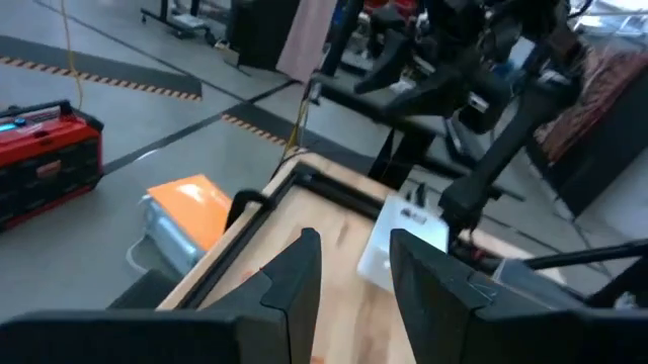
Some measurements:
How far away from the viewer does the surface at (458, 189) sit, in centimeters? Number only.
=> 68.4
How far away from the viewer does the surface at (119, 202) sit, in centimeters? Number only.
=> 161.0
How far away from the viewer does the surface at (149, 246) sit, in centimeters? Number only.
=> 145.8
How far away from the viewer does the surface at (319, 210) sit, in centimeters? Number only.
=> 71.0
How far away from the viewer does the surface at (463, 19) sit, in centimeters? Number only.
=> 30.2
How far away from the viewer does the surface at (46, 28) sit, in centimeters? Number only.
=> 284.7
